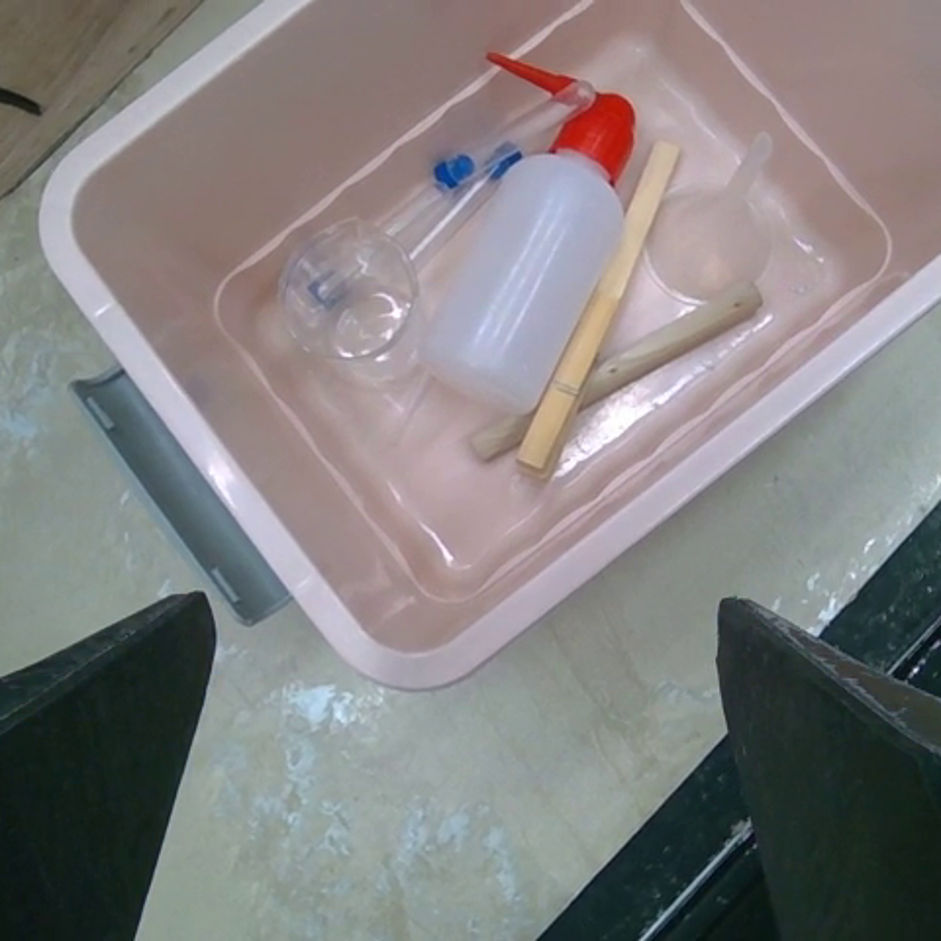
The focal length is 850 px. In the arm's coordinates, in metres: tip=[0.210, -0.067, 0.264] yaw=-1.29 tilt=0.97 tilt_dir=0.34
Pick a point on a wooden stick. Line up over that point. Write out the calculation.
Wooden stick: at (557, 406)
Where the gripper would land: (506, 599)
Offset right in the picture ≈ 0.014 m
Offset up in the picture ≈ 0.082 m
Picture right, in the arm's axes = (cos(yaw), sin(yaw)) = (cos(-1.29), sin(-1.29)) = (0.277, -0.961)
Picture up, in the arm's axes = (-sin(yaw), cos(yaw)) = (0.961, 0.277)
Move = offset right · picture right + offset up · picture up = 0.014 · (0.277, -0.961) + 0.082 · (0.961, 0.277) = (0.083, 0.009) m
Target = tip + move = (0.210, -0.067) + (0.083, 0.009) = (0.293, -0.058) m
Distance to move = √(0.083² + 0.009²) = 0.083 m
Lined up already (within 0.02 m)? 0.083 ≥ 0.02, so no
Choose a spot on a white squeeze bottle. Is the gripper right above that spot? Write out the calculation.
White squeeze bottle: at (545, 240)
Where the gripper would land: (506, 599)
Offset right in the picture ≈ 0.010 m
Offset up in the picture ≈ 0.150 m
Picture right, in the arm's axes = (cos(yaw), sin(yaw)) = (cos(-1.29), sin(-1.29)) = (0.277, -0.961)
Picture up, in the arm's axes = (-sin(yaw), cos(yaw)) = (0.961, 0.277)
Move = offset right · picture right + offset up · picture up = 0.010 · (0.277, -0.961) + 0.150 · (0.961, 0.277) = (0.147, 0.032) m
Target = tip + move = (0.210, -0.067) + (0.147, 0.032) = (0.357, -0.035) m
Distance to move = √(0.147² + 0.032²) = 0.150 m
Lined up (within 0.02 m)? 0.150 ≥ 0.02, so no
